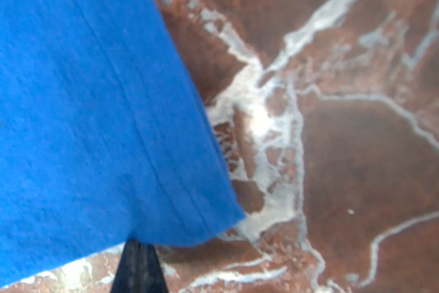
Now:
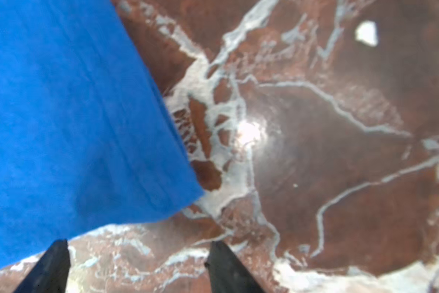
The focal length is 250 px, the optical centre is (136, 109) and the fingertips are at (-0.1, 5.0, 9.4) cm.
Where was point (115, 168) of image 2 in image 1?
[144, 186]
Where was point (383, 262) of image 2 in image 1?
out of view
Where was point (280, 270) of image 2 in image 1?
out of view
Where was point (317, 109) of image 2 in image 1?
[392, 127]
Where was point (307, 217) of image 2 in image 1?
[361, 245]
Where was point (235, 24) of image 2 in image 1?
[302, 23]
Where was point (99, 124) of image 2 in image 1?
[127, 135]
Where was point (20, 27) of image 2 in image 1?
[33, 17]
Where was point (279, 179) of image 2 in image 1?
[333, 204]
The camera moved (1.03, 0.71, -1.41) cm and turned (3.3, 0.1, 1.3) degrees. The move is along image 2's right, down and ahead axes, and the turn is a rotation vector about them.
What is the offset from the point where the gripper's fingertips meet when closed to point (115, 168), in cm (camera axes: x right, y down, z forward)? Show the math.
Same point in image 1: (144, 186)
Lens distortion: small
Corrected for the turn = (144, 186) rotated by (-3.3, -0.1, -1.3) degrees = (146, 202)
Parallax in y = 202 - 168 = 34 px
Pixels from centre = 202 - 109 = 93 px
Depth = (focal length * move down - pixels from centre * move ahead) / parallax = (250 * 0.71 - 93 * (-1.41)) / 34 = (177.5 - (-131.13)) / 34 = 308.63 / 34 = 9.1 cm
Right of the camera: about -0.7 cm
Down from the camera: about 2.0 cm
Offset = (right, down, depth) - fingertips = (-0.7, 2.0, 9.1) - (-0.1, 5.0, 9.4) = (-0.6, -3.0, -0.3) cm
Between the fingers? no
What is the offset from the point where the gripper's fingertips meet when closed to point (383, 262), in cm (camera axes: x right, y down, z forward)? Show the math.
Same point in image 1: out of view, so can't triangulate
Depth by eye: about 9.6 cm
Right of the camera: about 9.6 cm
Down from the camera: about 5.5 cm
Offset = (right, down, depth) - fingertips = (9.6, 5.5, 9.6) - (-0.1, 5.0, 9.4) = (9.7, 0.5, 0.2) cm
Between the fingers? no
